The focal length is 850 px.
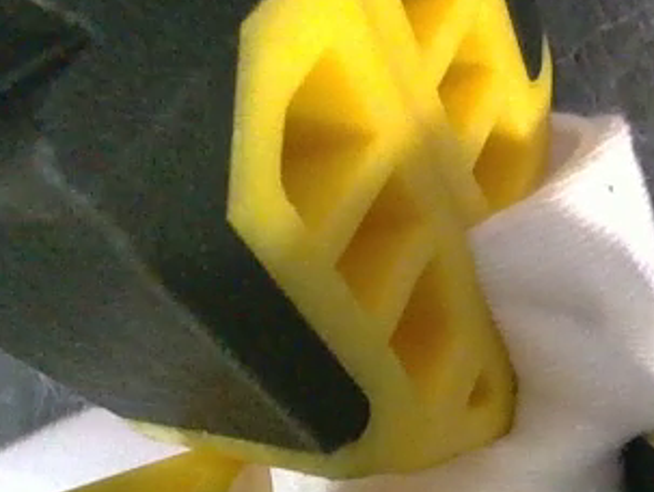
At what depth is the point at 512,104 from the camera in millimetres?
79

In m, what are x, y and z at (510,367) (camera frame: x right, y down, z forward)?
(0.019, 0.012, 0.086)

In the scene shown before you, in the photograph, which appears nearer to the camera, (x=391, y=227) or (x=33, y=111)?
(x=33, y=111)

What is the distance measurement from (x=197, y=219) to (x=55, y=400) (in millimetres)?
149

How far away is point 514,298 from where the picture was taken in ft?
0.27

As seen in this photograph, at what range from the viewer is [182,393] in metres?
0.07

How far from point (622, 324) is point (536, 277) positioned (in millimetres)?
13

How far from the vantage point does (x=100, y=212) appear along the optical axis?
0.153 ft

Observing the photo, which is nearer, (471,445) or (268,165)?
(268,165)

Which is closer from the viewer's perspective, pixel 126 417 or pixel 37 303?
pixel 37 303

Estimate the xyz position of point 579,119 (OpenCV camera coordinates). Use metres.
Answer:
(0.028, -0.014, 0.092)

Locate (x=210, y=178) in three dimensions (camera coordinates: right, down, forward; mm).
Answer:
(-7, -4, 51)

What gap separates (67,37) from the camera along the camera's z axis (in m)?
0.04

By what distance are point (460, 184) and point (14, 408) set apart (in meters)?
0.15

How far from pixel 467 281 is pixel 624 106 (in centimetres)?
4.1

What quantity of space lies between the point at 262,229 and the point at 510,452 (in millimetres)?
47

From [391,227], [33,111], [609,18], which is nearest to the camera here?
[33,111]

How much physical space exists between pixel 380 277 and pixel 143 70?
2.7 cm

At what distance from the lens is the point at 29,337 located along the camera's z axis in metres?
0.07

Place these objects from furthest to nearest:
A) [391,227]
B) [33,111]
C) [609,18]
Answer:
[609,18], [391,227], [33,111]

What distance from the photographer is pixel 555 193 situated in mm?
79

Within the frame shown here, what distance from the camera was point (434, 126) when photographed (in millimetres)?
68

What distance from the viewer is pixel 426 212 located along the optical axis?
0.07m
